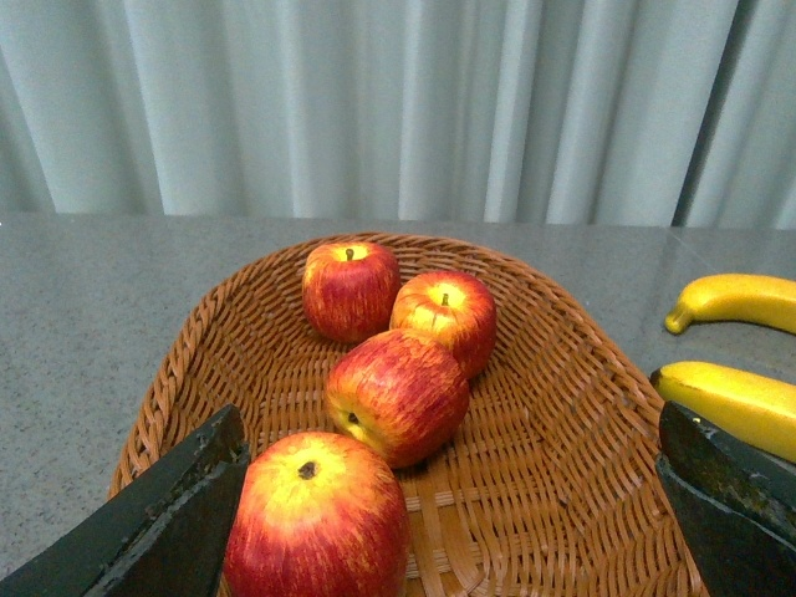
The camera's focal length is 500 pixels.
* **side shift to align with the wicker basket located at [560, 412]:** 83mm to the right
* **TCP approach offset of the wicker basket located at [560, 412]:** 135mm
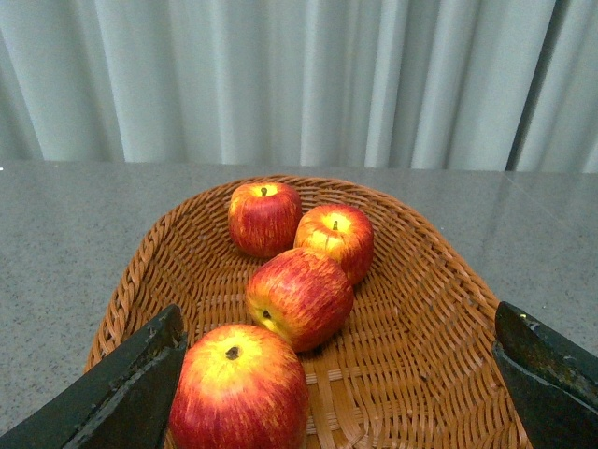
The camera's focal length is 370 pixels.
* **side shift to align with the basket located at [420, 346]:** 79mm to the right
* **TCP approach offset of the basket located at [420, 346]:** 111mm
